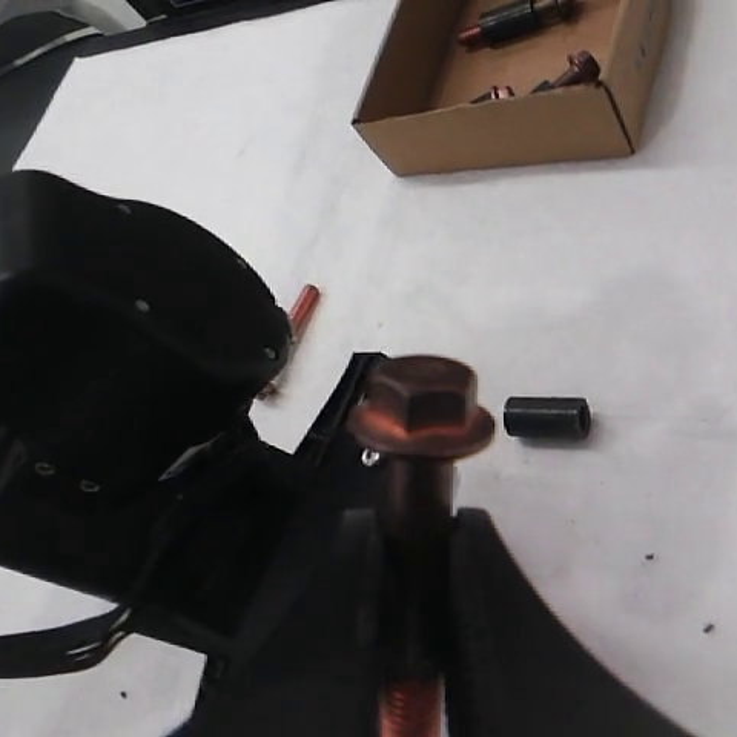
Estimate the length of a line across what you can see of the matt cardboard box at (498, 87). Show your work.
True size ~ 14.9 cm
Opposite edges: (367, 87), (651, 87)
Apparent size = 651 - 367 = 284 px
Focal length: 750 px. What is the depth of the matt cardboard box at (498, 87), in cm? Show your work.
Distance = focal length * true size / apparent size = 750 * 14.9 / 284 = 39.3 cm
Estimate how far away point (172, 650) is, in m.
0.368
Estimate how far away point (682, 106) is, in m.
0.368
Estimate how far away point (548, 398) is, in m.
0.320
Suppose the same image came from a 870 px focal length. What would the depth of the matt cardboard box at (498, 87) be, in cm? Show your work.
Distance = focal length * true size / apparent size = 870 * 14.9 / 284 = 45.6 cm
